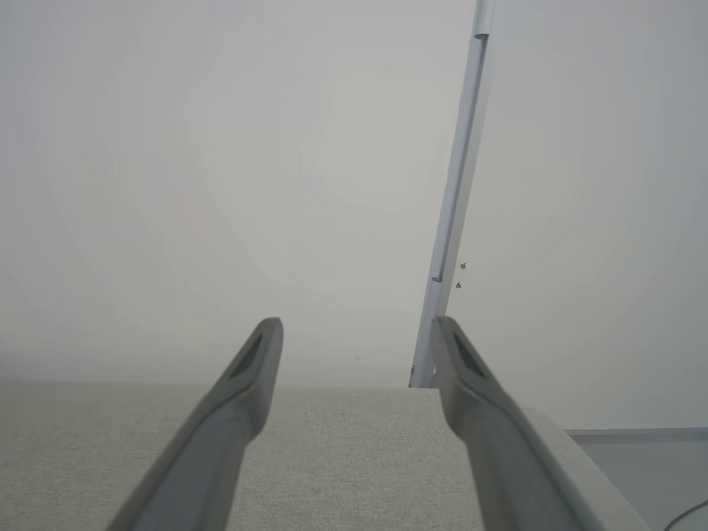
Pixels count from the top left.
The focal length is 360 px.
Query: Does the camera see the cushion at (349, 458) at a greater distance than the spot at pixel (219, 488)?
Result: Yep
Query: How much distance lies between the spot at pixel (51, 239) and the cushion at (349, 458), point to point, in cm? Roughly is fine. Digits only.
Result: 50
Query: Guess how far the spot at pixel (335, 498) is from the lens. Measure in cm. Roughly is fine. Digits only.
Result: 31
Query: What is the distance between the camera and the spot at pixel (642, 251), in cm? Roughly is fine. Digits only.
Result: 71
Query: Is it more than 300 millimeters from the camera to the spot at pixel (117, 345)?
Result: Yep
